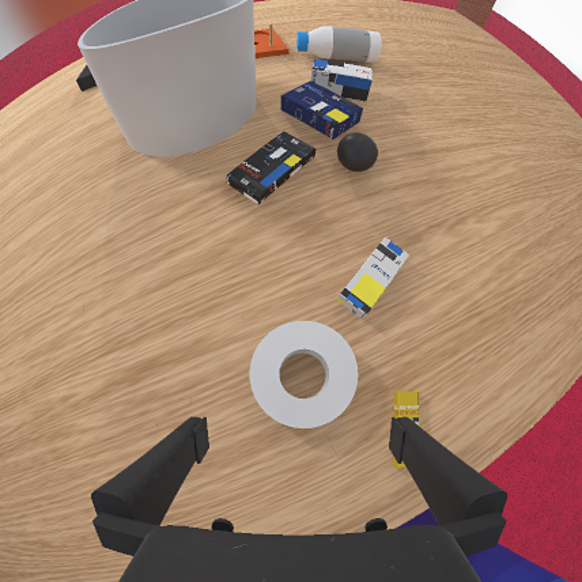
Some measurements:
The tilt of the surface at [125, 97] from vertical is 1 degree.
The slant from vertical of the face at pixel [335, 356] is 89 degrees.
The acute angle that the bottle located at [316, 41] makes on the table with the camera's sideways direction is 3 degrees.
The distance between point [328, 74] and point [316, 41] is 8.9cm.
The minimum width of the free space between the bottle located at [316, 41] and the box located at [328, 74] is 5.1cm.
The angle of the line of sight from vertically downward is 20 degrees.
